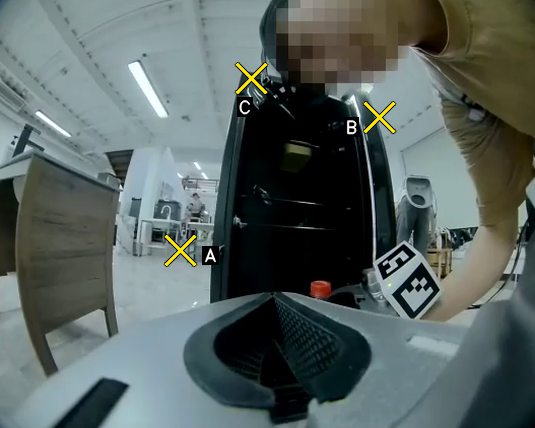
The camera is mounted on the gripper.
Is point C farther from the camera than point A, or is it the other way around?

Point A.

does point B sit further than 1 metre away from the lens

Yes.

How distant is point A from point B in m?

Around 5.23 metres.

